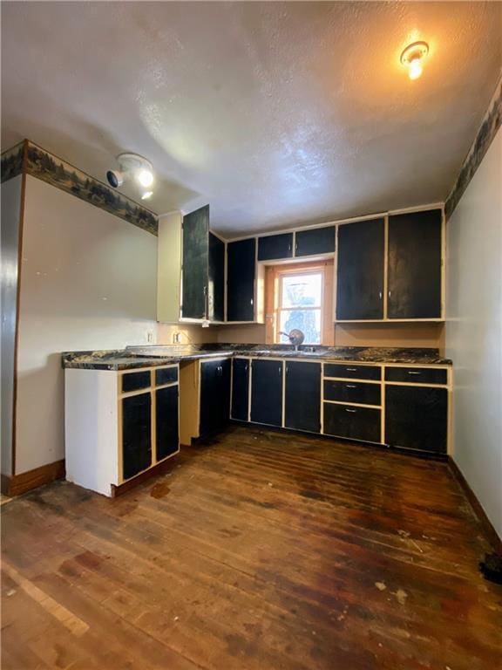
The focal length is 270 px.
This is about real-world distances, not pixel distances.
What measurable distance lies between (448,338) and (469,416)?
3.00ft

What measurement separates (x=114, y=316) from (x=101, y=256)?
0.56 metres

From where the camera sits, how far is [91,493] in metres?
1.93

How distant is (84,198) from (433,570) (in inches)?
134

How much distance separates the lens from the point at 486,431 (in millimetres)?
1636

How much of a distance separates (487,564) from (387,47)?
8.13ft

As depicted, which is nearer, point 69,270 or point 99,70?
point 99,70

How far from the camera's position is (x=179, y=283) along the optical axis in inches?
113

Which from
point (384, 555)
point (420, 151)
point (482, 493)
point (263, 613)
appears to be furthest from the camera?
point (420, 151)

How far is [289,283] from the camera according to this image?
3859 millimetres

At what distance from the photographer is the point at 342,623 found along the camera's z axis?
1048 mm

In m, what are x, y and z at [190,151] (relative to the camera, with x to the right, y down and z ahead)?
(-0.45, -1.35, 2.01)

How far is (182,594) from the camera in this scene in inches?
45.7

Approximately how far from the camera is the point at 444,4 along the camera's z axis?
1.12 m

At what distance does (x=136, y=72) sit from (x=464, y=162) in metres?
2.36

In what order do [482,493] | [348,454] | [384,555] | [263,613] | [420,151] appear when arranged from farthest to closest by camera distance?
[348,454] → [420,151] → [482,493] → [384,555] → [263,613]

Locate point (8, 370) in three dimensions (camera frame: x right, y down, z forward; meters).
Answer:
(-1.71, 0.25, 1.92)

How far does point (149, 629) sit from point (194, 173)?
109 inches

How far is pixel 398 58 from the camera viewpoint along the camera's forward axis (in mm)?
1334

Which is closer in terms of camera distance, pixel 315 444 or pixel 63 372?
pixel 63 372

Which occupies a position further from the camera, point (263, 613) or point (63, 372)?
point (63, 372)

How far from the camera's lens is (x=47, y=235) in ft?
6.79

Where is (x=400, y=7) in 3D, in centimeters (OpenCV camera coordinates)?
(62, -136, 113)
